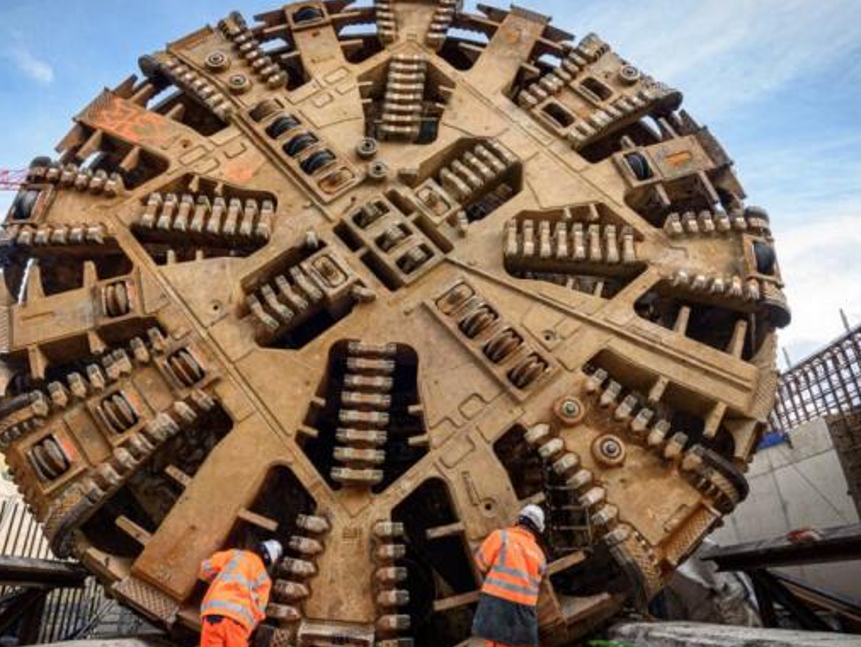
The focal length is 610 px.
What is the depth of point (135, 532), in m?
5.246
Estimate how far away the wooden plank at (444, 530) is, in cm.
514.5
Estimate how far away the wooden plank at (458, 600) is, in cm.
494.1
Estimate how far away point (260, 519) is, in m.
5.256
